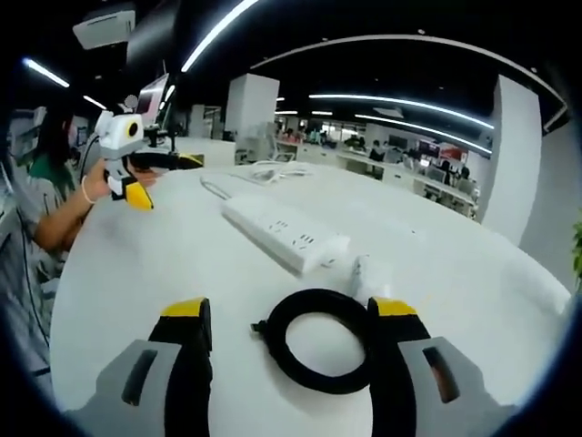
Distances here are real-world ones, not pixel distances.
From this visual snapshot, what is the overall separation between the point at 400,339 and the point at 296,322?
111 millimetres

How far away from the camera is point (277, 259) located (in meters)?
0.24

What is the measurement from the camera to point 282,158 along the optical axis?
357.1cm

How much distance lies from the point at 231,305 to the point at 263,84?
210.51 inches

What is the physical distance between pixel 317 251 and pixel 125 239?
11.07 inches

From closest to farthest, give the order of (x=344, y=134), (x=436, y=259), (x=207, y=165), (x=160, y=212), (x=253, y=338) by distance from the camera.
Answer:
1. (x=253, y=338)
2. (x=436, y=259)
3. (x=160, y=212)
4. (x=207, y=165)
5. (x=344, y=134)

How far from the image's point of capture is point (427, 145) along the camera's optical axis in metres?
3.79

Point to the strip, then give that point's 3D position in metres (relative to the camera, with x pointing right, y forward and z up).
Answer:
(282, 234), at (-0.009, 0.248, -0.021)

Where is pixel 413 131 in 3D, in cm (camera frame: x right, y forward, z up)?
(333.3, 400.3, 233.1)

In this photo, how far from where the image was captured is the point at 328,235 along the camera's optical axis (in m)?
0.24

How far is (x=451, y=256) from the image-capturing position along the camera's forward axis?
0.944 feet

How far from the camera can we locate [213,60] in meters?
3.12

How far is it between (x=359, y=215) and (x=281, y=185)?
0.831ft

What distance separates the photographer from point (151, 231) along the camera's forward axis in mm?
247

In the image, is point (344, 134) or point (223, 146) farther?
point (344, 134)

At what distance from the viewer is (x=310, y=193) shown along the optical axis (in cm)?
53.0

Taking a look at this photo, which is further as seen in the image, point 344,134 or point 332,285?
point 344,134

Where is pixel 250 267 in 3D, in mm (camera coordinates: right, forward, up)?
(-45, 219, -57)

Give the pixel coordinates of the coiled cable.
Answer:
(317, 339)
